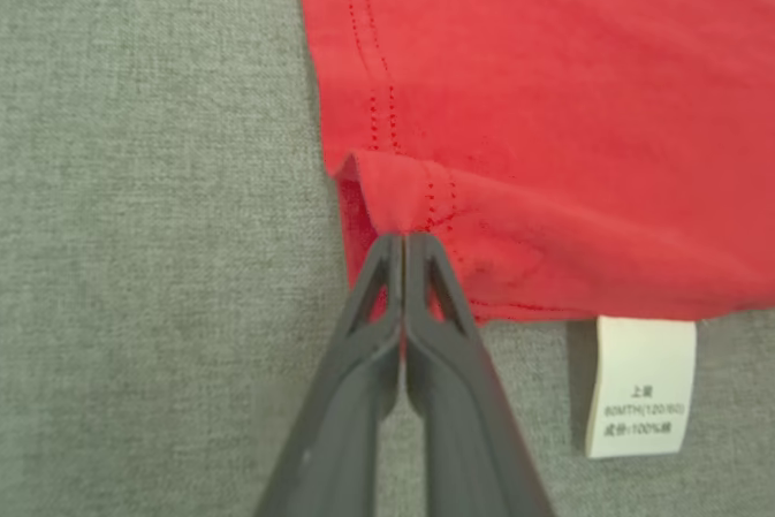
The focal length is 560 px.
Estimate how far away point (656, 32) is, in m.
0.168
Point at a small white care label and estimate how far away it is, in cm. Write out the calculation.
Pixel: (638, 388)
Edge pixels: (635, 456), (648, 321)
Size in pixels = √((648 - 635)² + (456 - 321)²) = 136 px
Real size ≈ 3.0 cm
Depth = focal length × real size / size in pixels = 560 × 3.0 / 136 = 12.4 cm
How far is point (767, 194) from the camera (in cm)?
15.4
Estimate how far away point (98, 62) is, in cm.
12.4
